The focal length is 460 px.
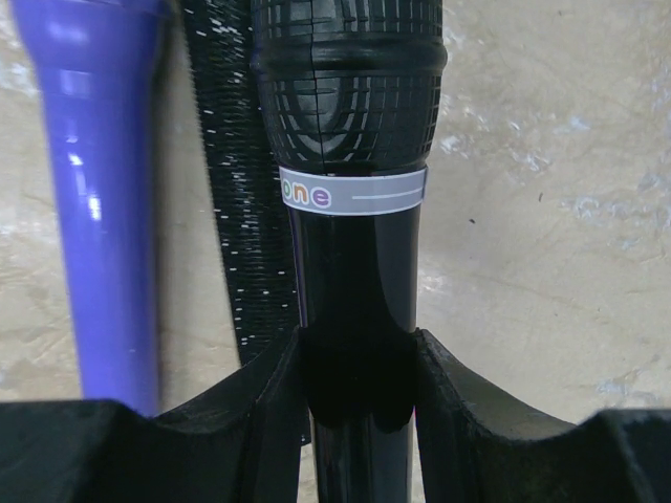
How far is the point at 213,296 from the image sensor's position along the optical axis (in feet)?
0.723

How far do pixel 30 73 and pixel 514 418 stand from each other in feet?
0.719

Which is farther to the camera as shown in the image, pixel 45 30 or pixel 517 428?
pixel 45 30

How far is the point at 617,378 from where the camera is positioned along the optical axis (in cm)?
22.7

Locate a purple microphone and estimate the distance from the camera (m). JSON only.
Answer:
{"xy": [105, 189], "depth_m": 0.173}

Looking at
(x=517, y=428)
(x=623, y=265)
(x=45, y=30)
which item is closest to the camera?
(x=517, y=428)

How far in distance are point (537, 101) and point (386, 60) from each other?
12.9 centimetres

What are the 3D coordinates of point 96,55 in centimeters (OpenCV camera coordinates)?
(-7.7, -6.4, 15.3)

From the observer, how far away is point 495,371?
0.228 m

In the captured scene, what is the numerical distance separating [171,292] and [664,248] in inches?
9.27

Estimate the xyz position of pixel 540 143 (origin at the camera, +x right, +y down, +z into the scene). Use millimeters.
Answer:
(90, -47, 193)

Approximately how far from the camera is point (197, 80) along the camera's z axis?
16.1 cm

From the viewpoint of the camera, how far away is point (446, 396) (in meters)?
0.086

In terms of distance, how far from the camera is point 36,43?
0.155 metres

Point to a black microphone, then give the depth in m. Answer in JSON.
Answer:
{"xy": [350, 105], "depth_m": 0.090}

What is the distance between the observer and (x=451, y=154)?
196 mm

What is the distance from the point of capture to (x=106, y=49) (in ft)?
0.503

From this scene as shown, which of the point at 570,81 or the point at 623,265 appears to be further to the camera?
the point at 623,265

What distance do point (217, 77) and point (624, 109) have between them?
16.7 centimetres
